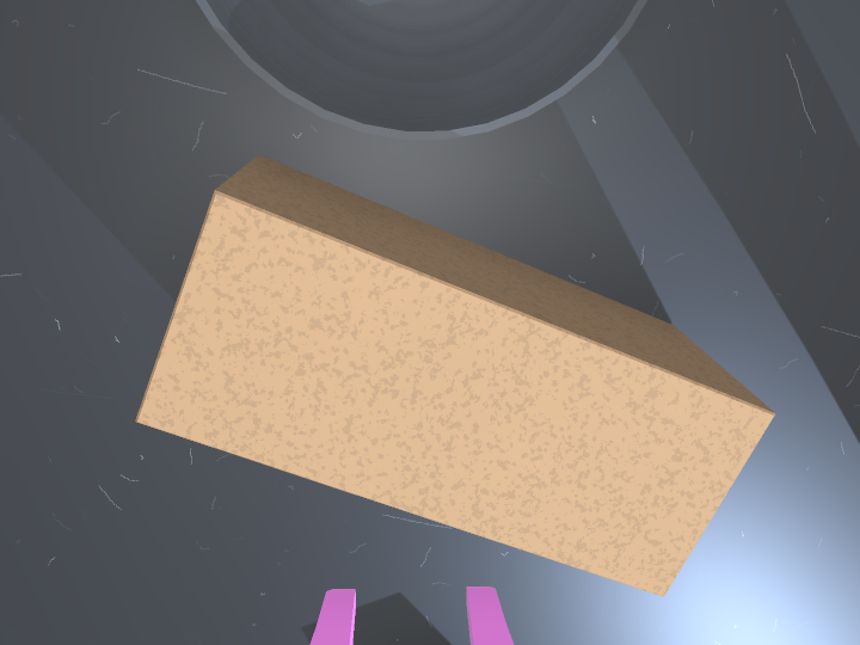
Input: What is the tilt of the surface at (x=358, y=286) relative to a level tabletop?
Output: 0 degrees
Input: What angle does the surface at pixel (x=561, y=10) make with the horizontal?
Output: 44 degrees
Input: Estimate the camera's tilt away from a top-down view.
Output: 19 degrees
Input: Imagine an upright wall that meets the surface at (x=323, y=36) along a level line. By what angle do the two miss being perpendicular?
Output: 37 degrees
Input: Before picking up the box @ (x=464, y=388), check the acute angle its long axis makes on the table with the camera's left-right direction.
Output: 23 degrees
